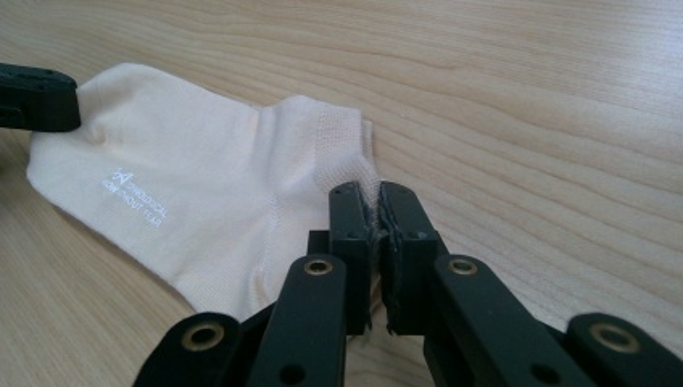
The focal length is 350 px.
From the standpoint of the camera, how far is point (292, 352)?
0.051 meters

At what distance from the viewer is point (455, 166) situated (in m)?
0.129

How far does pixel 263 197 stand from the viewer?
123 millimetres

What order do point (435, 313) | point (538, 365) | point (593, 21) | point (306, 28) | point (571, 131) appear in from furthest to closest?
point (306, 28), point (593, 21), point (571, 131), point (435, 313), point (538, 365)

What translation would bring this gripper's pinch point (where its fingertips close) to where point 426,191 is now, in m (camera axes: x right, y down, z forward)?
(0.022, -0.009, 0.014)

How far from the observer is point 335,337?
54 millimetres

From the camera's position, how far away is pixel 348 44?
0.181 metres

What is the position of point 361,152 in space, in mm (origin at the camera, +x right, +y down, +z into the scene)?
(7, -14, 116)

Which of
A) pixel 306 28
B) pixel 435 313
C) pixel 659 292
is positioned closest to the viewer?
pixel 435 313

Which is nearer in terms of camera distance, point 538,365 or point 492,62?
point 538,365

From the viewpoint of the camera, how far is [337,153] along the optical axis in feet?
0.368

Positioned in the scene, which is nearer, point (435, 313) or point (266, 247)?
point (435, 313)

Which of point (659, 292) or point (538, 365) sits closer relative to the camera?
point (538, 365)

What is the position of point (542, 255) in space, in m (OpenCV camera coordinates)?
(0.062, 0.019, 0.106)

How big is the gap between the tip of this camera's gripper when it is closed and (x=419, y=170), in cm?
3.4

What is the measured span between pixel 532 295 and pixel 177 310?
0.356 ft

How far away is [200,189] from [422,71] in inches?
4.28

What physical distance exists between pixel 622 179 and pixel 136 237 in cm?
16.6

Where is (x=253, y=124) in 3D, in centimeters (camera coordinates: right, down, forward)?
(-3.7, -3.0, 15.2)

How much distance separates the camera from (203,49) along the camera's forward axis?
0.693 feet

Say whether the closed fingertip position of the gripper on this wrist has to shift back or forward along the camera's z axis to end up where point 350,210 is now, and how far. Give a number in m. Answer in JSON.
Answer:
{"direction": "back", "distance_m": 0.024}

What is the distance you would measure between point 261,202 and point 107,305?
0.074m

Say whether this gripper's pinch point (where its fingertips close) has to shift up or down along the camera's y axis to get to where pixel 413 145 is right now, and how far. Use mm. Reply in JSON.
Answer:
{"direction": "up", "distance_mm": 27}

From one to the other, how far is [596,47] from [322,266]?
149 mm

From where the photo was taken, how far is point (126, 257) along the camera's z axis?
0.137 metres

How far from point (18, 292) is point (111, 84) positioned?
0.100 metres

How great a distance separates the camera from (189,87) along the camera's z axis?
170mm
